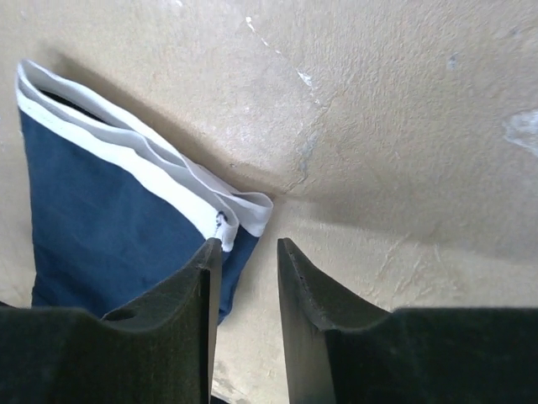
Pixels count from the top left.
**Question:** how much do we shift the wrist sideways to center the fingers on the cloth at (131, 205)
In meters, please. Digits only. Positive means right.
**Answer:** -0.066

